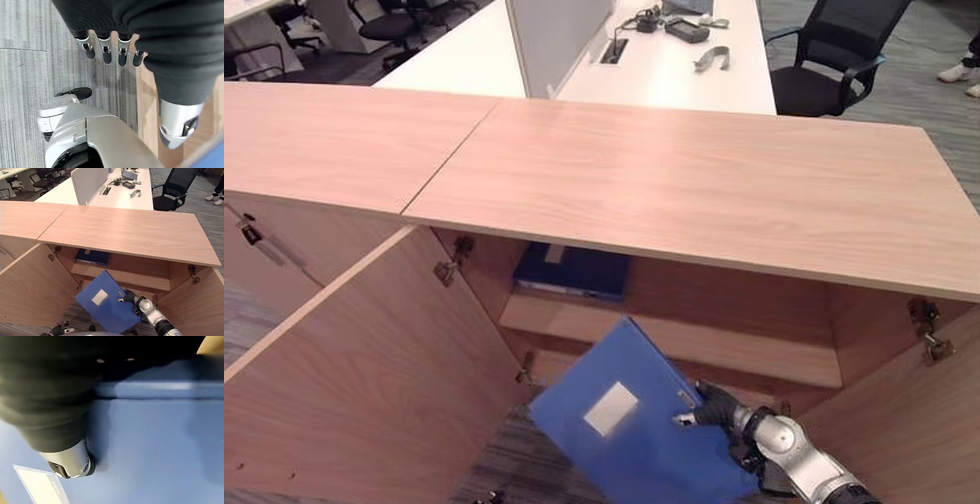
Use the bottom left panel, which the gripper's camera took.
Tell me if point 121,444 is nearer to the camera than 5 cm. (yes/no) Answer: No.
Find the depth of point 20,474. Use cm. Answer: 16.2 cm.
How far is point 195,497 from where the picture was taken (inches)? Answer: 3.7 in.
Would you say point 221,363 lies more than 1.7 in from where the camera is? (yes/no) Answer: Yes.
